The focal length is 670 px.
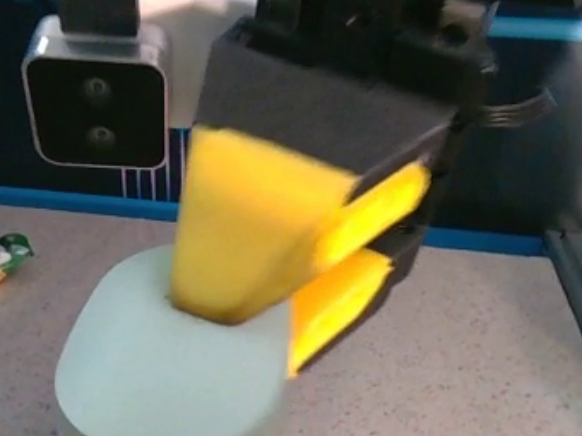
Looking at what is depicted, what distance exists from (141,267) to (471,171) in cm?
61.0

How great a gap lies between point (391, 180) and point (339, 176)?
0.018 m

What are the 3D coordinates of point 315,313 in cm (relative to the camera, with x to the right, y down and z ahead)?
(0.6, 2.3, 15.9)

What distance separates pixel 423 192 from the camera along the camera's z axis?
18.3 cm

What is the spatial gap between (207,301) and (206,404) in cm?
2.3

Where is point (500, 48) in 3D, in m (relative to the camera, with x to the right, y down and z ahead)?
(0.205, -0.166, 0.656)

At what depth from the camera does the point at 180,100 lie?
0.218 meters

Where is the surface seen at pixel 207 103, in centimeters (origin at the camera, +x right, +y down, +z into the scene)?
(-1.8, -2.5, 14.5)

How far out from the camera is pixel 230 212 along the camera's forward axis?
131mm

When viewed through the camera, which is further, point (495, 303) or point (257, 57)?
point (495, 303)

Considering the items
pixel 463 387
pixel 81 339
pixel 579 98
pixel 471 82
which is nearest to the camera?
pixel 81 339

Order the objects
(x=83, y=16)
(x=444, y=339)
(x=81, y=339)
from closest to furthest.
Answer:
(x=81, y=339) < (x=83, y=16) < (x=444, y=339)

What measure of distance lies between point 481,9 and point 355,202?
0.208 feet

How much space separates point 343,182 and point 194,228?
31 millimetres

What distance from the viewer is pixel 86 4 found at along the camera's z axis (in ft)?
0.633

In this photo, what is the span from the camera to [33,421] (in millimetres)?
405

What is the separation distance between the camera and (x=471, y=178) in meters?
0.709

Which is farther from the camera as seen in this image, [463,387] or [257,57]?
[463,387]

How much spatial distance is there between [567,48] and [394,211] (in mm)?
568

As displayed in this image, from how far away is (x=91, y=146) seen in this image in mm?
212

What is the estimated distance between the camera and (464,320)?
0.534 m

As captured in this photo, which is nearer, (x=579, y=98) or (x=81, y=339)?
(x=81, y=339)

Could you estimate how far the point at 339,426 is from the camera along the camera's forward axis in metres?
0.410
